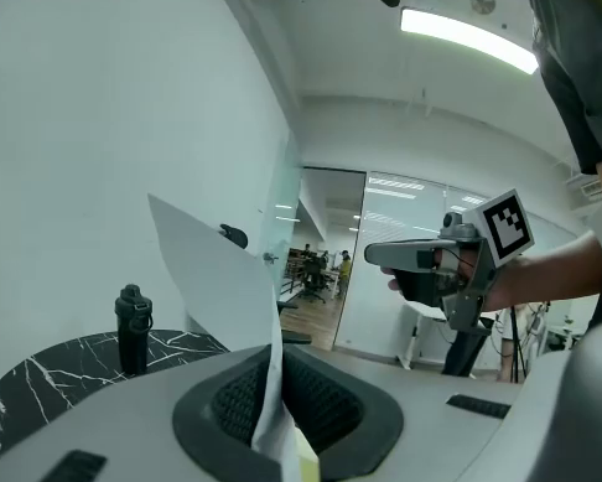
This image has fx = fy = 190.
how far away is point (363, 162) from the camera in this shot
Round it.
about 251 centimetres
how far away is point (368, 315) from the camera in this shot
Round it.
about 211 centimetres
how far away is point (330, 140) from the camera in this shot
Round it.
about 267 centimetres
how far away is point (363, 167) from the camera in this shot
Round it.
about 250 centimetres
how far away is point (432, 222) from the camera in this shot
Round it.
about 214 centimetres
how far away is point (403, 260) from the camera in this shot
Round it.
about 21 centimetres
